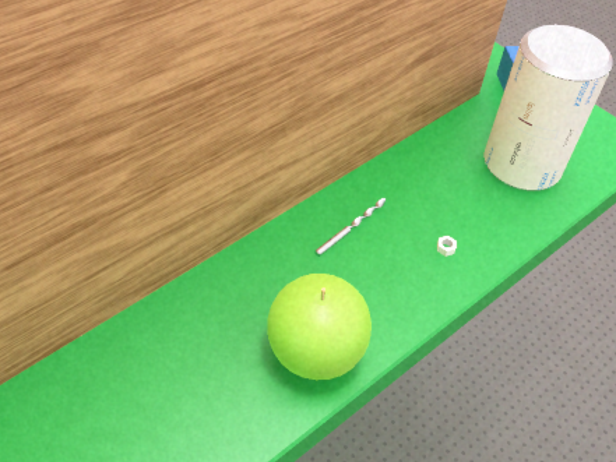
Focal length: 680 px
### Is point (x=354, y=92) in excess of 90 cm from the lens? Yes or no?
no

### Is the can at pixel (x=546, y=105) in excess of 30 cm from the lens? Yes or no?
yes

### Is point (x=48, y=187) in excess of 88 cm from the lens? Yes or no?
no

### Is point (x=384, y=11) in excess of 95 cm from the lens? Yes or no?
no

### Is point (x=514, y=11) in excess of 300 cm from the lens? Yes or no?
no

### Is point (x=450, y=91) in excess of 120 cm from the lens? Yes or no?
no

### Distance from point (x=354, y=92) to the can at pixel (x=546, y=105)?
approximately 14.0 cm

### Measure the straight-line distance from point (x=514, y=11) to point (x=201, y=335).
approximately 168.0 cm

